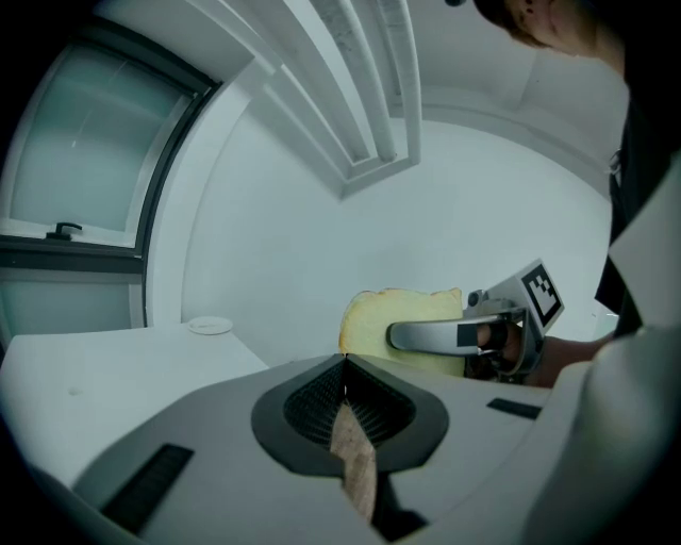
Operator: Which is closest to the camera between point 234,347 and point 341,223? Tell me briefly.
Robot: Comparing point 234,347 with point 341,223, the nearer to the camera is point 234,347.
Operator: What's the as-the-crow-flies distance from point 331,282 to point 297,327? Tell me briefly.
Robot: From point 331,282 to point 297,327 it is 396 millimeters.
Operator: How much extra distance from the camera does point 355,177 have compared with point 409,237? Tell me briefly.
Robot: In this image, point 355,177 is behind point 409,237 by roughly 206 millimeters.
